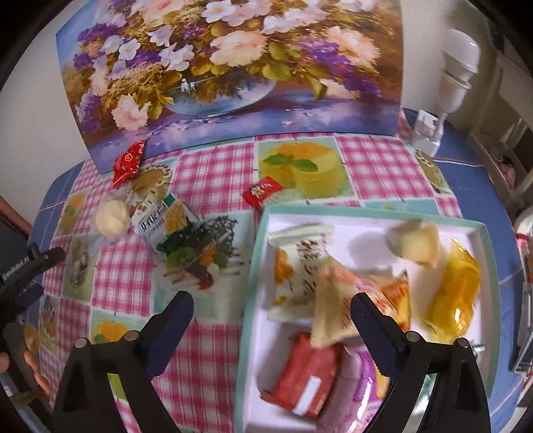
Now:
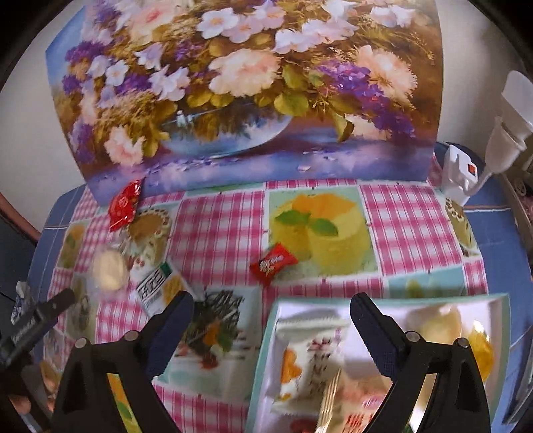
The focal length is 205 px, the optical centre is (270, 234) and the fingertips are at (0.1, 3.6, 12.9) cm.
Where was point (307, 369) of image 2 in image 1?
[298, 268]
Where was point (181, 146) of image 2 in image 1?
[184, 108]
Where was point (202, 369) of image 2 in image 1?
[199, 291]
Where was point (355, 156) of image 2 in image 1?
[329, 112]
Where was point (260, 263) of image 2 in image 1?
[251, 189]
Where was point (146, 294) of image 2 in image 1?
[148, 225]
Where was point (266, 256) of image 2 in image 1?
[256, 185]
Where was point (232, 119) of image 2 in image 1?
[227, 85]
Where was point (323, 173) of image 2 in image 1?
[304, 127]
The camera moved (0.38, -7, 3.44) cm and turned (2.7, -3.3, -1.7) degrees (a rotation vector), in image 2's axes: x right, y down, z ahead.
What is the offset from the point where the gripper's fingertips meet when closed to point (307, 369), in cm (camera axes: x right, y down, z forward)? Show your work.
In image 1: (298, 268)
Lens distortion: too large to triangulate
Depth ≈ 13.7 cm
Right of the camera ≈ 3.0 cm
Down from the camera ≈ 10.9 cm
From the fingertips = (right, down, depth) − fingertips = (3.0, 10.9, 13.7) − (0.1, 3.6, 12.9) = (2.9, 7.3, 0.8) cm
Between the fingers? no
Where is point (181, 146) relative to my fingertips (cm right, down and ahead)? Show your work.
In image 1: (184, 108)
Lens distortion: too large to triangulate
Depth ≈ 23.2 cm
Right of the camera ≈ -11.6 cm
Down from the camera ≈ -11.6 cm
From the fingertips = (right, down, depth) − fingertips = (-11.6, -11.6, 23.2) − (0.1, 3.6, 12.9) = (-11.7, -15.2, 10.3) cm
Between the fingers? no
